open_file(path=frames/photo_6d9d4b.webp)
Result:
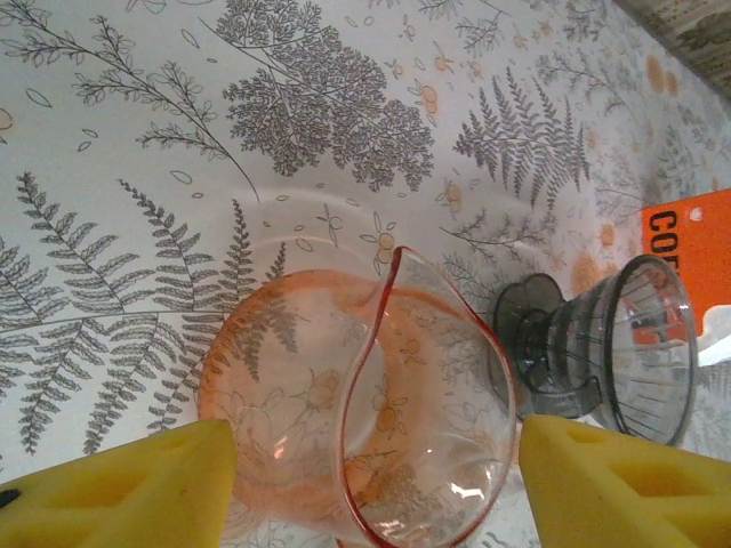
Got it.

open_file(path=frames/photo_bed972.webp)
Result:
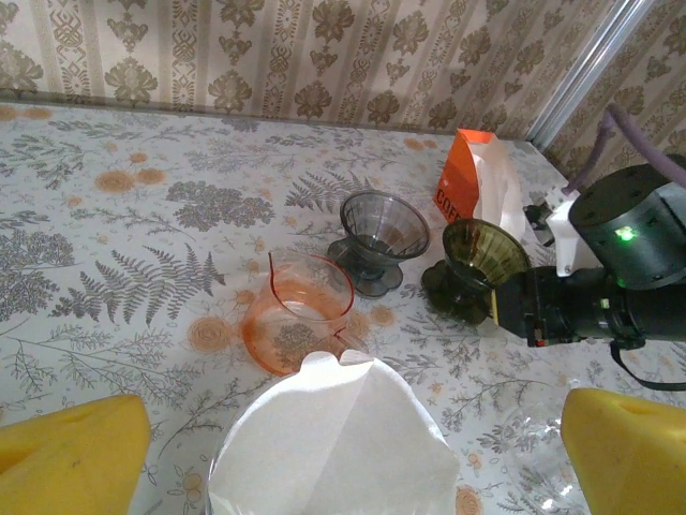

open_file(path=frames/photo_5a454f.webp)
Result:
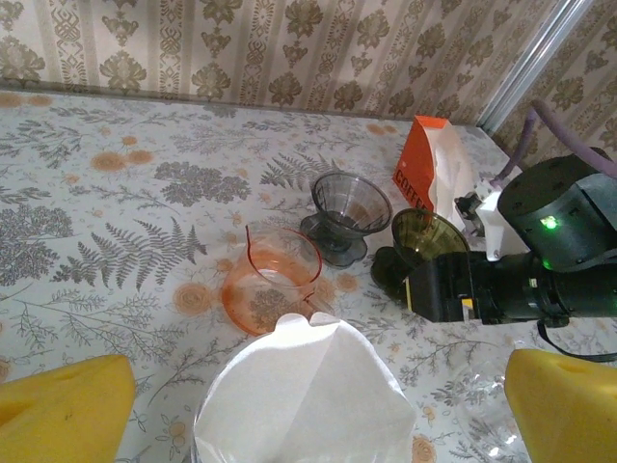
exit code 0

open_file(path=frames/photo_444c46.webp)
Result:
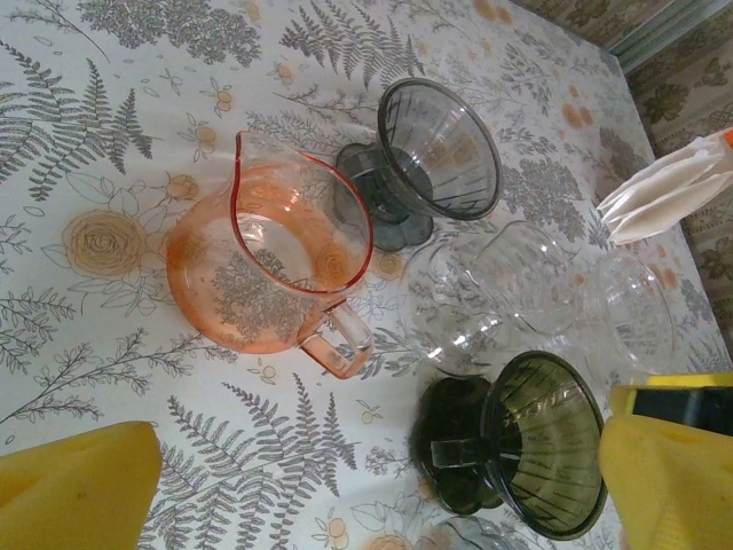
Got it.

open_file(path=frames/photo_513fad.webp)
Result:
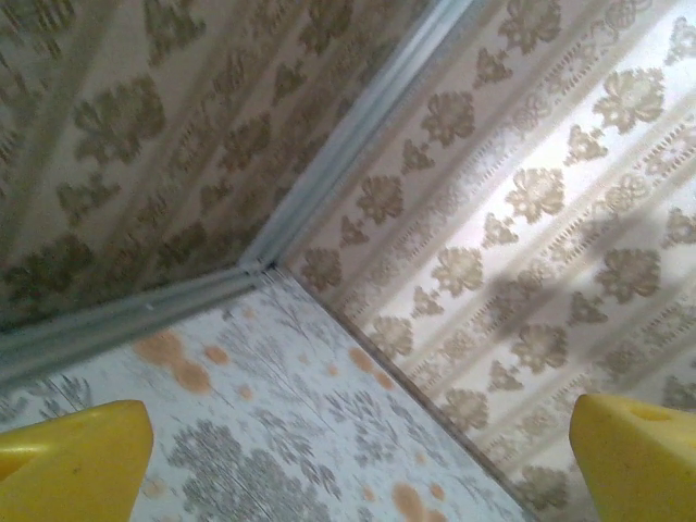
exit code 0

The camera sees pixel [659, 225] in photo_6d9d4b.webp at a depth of 396 mm.
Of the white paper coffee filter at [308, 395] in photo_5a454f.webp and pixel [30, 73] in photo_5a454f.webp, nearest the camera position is the white paper coffee filter at [308, 395] in photo_5a454f.webp.
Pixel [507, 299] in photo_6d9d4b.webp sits 275 mm from the camera.
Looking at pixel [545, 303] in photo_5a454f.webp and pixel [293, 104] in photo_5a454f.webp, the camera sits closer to pixel [545, 303] in photo_5a454f.webp.
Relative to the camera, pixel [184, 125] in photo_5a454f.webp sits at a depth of 596 mm.
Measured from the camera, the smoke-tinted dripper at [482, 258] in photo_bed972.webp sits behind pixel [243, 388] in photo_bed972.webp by 137 mm.
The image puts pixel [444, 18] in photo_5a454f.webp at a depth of 727 mm.
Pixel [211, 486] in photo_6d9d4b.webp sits 82 mm from the camera.
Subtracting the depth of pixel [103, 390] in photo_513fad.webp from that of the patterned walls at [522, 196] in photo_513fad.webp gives 217 mm.
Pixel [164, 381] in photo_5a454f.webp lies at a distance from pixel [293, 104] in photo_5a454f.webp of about 584 mm.
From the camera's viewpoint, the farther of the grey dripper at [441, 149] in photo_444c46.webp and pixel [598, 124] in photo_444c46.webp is pixel [598, 124] in photo_444c46.webp.
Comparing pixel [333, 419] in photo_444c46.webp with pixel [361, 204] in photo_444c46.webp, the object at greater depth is pixel [333, 419] in photo_444c46.webp.
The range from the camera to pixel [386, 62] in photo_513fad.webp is 503 mm.
